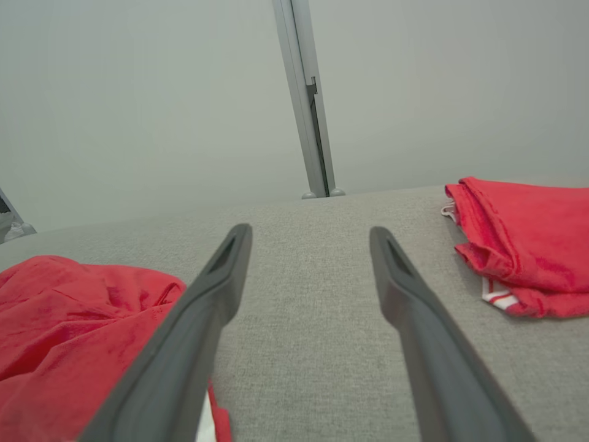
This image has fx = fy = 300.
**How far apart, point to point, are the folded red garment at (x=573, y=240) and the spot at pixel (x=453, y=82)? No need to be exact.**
459 millimetres

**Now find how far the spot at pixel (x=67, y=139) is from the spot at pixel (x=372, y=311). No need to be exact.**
930 millimetres

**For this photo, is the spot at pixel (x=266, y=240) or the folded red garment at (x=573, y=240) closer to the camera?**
the folded red garment at (x=573, y=240)

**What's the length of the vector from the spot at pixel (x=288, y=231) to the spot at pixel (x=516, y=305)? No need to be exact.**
238 millimetres

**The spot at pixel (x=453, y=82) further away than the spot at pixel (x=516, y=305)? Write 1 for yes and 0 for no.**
1

